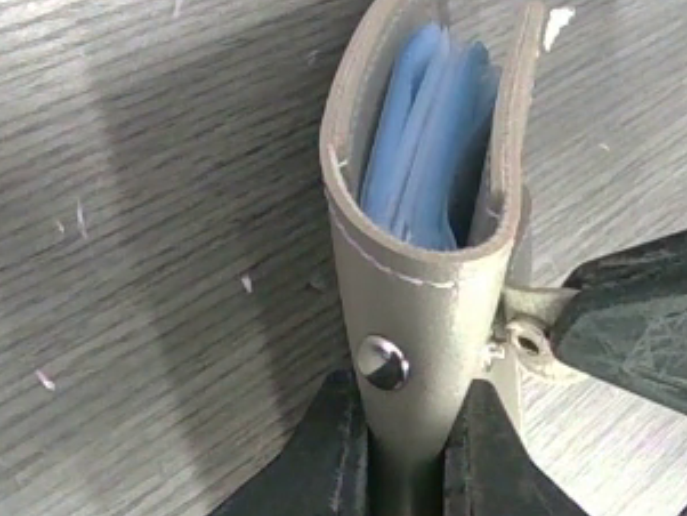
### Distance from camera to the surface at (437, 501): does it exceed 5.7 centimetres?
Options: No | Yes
Yes

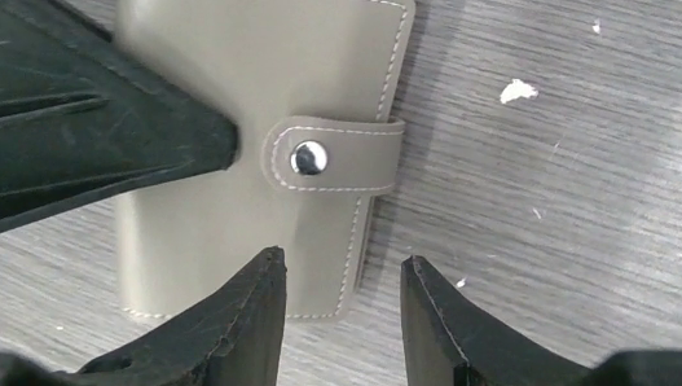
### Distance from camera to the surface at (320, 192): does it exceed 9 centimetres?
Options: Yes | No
Yes

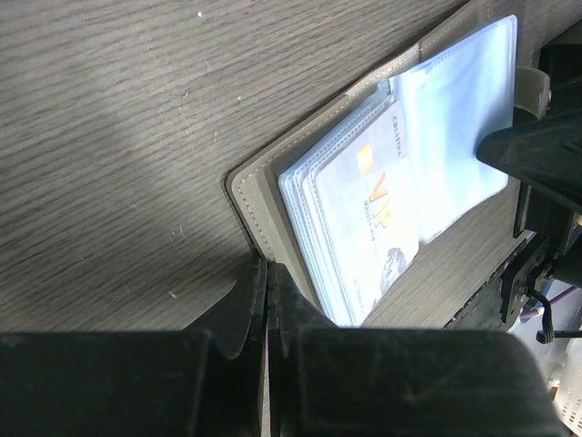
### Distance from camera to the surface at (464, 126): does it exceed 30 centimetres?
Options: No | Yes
No

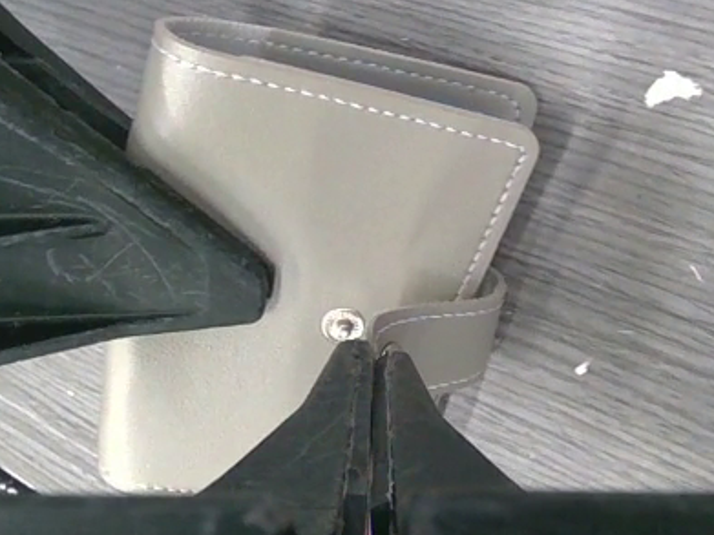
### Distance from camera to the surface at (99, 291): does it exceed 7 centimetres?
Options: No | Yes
Yes

